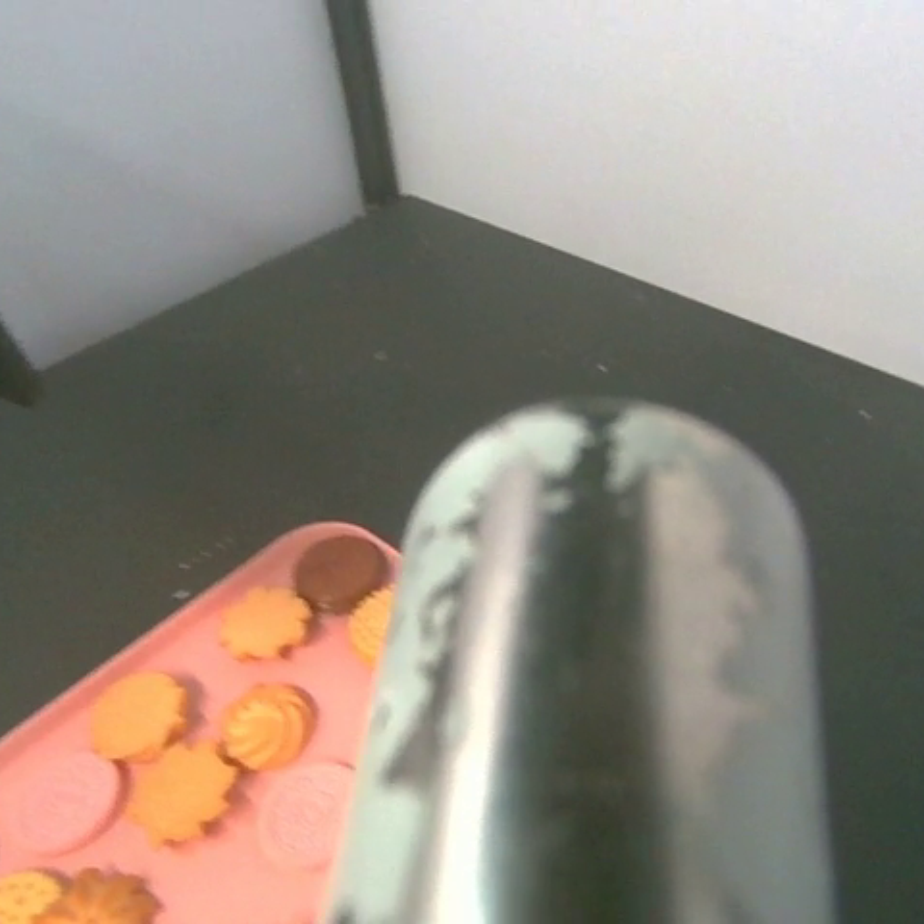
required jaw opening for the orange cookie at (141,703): 4.1 cm
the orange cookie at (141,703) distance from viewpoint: 36.8 cm
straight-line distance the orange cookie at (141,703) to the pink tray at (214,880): 8.7 cm
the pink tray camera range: 32.2 cm
